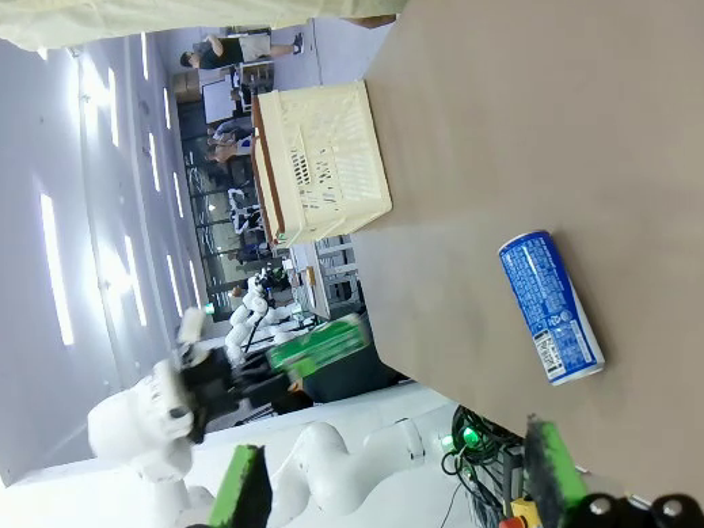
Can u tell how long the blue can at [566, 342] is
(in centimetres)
13.1 cm.
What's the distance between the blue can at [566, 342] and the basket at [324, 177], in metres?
0.564 m.
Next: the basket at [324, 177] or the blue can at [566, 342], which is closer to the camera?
The blue can.
